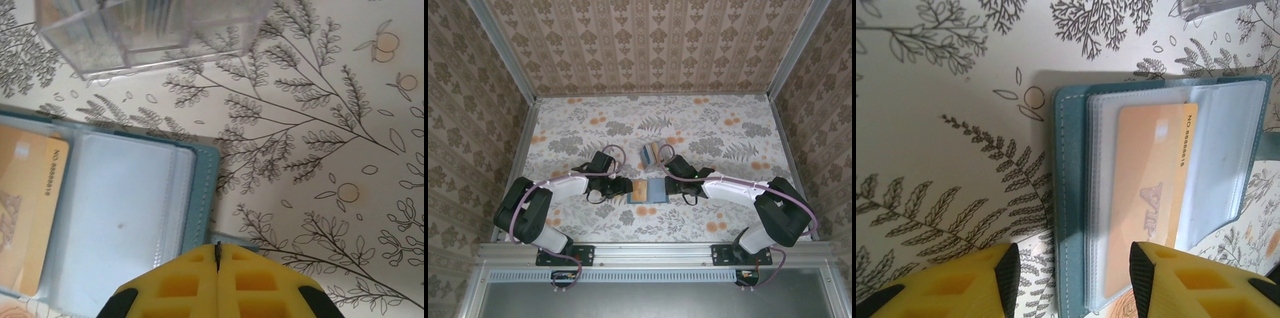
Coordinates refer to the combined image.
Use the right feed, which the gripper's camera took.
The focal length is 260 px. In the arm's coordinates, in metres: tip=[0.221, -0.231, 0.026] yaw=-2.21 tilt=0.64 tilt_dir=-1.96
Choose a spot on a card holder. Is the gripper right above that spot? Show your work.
Card holder: at (1069, 198)
Spot straight below the gripper: (1065, 244)
Offset right in the picture ≈ 0.001 m
Offset up in the picture ≈ 0.020 m
Picture right, in the arm's axes = (cos(yaw), sin(yaw)) = (cos(-2.21), sin(-2.21)) = (-0.597, -0.803)
Picture up, in the arm's axes = (-sin(yaw), cos(yaw)) = (0.803, -0.597)
Move = offset right * picture right + offset up * picture up = 0.001 * (-0.597, -0.803) + 0.020 * (0.803, -0.597) = (0.015, -0.013) m
Goal = tip + move = (0.221, -0.231) + (0.015, -0.013) = (0.236, -0.244) m
Distance to move = sqrt(0.015^2 + (-0.013)^2) = 0.01985 m
Lined up (within 0.02 m)? 0.01985 < 0.02, so yes
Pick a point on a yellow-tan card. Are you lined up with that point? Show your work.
Yellow-tan card: at (1147, 198)
Spot straight below the gripper: (1065, 244)
Offset right in the picture ≈ 0.042 m
Offset up in the picture ≈ 0.009 m
Picture right, in the arm's axes = (cos(yaw), sin(yaw)) = (cos(-2.21), sin(-2.21)) = (-0.597, -0.803)
Picture up, in the arm's axes = (-sin(yaw), cos(yaw)) = (0.803, -0.597)
Move = offset right * picture right + offset up * picture up = 0.042 * (-0.597, -0.803) + 0.009 * (0.803, -0.597) = (-0.018, -0.039) m
Goal = tip + move = (0.221, -0.231) + (-0.018, -0.039) = (0.203, -0.270) m
Distance to move = sqrt((-0.018)^2 + (-0.039)^2) = 0.043 m
Lined up (within 0.02 m)? 0.043 >= 0.02, so no
